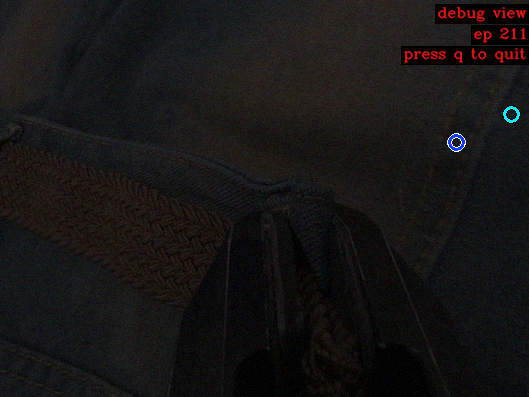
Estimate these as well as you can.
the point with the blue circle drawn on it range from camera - 0.098 m.
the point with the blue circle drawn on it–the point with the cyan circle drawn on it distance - 0.014 m.
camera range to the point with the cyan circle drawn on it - 0.096 m.
